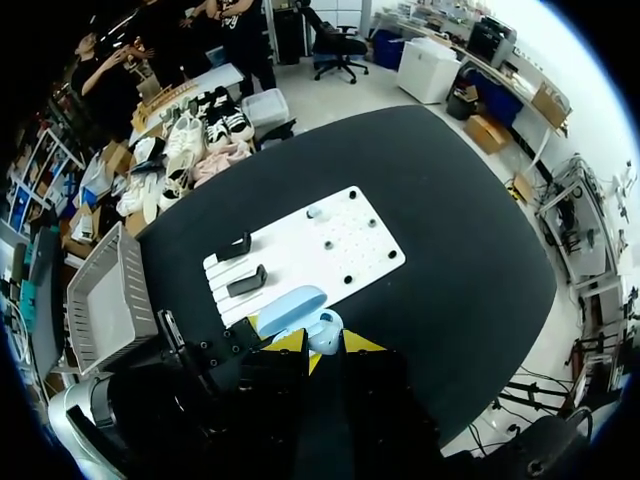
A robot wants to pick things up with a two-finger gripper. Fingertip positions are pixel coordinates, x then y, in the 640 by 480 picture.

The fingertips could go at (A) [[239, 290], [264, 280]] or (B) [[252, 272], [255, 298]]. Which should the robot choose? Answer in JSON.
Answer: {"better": "B", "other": "too_narrow"}

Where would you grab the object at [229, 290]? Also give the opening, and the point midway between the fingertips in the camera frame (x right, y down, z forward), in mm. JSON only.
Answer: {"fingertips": [[246, 273], [257, 297]], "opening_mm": 41, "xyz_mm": [-108, 51, 299]}

